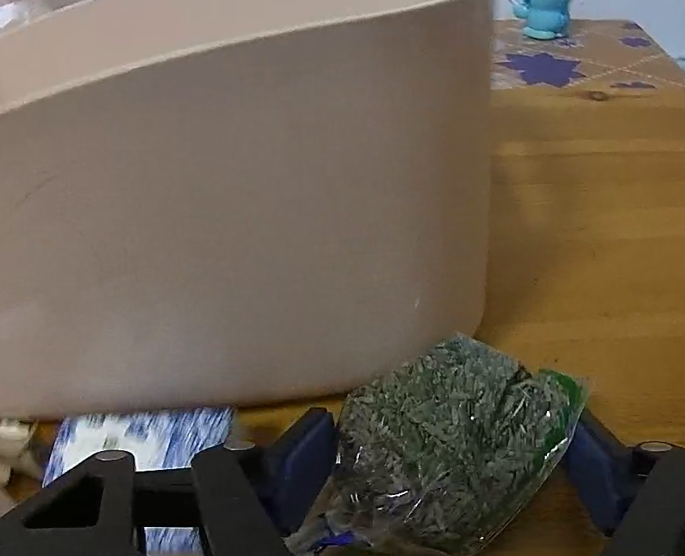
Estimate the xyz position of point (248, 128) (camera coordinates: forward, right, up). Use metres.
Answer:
(0.115, -0.020, 0.030)

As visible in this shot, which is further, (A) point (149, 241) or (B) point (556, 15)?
(B) point (556, 15)

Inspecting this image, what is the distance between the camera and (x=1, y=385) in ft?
0.577

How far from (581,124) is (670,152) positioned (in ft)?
0.186

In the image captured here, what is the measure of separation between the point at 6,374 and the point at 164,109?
0.116 m

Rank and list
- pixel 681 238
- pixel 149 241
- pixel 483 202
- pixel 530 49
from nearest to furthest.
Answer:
pixel 149 241 → pixel 483 202 → pixel 681 238 → pixel 530 49

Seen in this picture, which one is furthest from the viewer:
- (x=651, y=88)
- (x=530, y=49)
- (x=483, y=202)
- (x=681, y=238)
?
(x=530, y=49)

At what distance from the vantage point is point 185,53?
104 millimetres

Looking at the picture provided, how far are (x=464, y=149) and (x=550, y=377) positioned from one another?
0.186 feet

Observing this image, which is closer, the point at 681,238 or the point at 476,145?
the point at 476,145

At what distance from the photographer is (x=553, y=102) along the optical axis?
341 millimetres

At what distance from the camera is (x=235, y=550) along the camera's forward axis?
6.8 cm

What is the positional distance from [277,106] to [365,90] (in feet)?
0.058

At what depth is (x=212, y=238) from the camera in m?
0.133

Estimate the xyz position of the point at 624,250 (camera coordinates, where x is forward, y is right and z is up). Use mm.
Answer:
(217, 113, 11)

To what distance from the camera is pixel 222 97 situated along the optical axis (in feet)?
0.362

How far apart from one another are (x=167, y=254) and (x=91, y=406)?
7.8 cm

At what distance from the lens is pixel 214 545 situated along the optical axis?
69 millimetres

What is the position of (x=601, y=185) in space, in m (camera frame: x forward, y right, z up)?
(0.258, 0.123, 0.045)

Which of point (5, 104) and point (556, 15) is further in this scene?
point (556, 15)

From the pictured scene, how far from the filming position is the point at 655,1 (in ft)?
1.549

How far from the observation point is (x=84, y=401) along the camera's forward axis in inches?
7.01

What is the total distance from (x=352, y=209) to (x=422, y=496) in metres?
0.064
